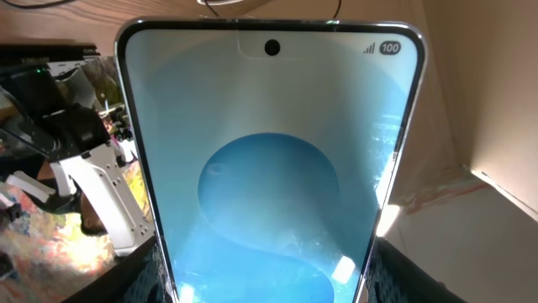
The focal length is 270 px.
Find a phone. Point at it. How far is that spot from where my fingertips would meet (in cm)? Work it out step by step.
Where the fingertips would meet: pixel (266, 248), depth: about 9.5 cm
Phone: pixel (270, 101), depth: about 6.6 cm
Forward = object depth - fingertip depth = 6.6 - 9.5 = -2.9 cm
Right of the fingertips: about 0.1 cm
Down from the fingertips: about -4.6 cm
Distance = sqrt(forward^2 + right^2 + down^2) = sqrt((-2.9)^2 + 0.1^2 + (-4.6)^2) = 5.4 cm
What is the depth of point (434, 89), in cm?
85.4
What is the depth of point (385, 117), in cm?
6.9
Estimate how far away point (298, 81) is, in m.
0.065
